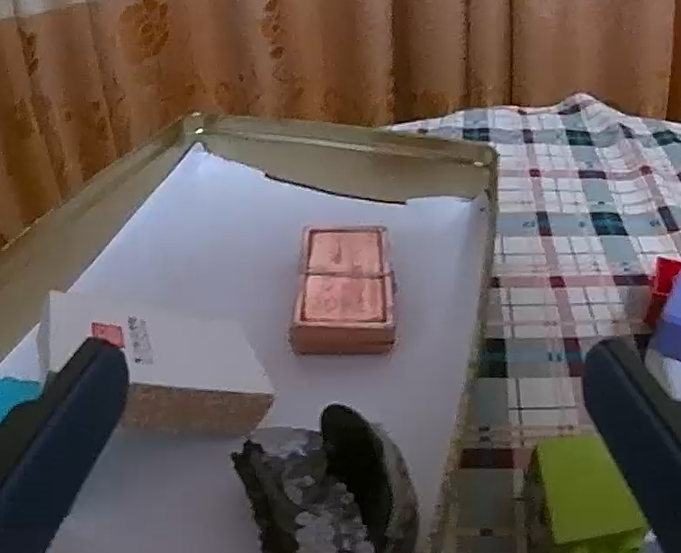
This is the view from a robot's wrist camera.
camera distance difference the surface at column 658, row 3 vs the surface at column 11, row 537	38.4 centimeters
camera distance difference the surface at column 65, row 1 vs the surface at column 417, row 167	29.9 centimeters
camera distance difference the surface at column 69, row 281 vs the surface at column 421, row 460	7.0 centimeters
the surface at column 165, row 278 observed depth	26.7 centimeters
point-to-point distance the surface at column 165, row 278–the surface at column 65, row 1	57.4 centimeters
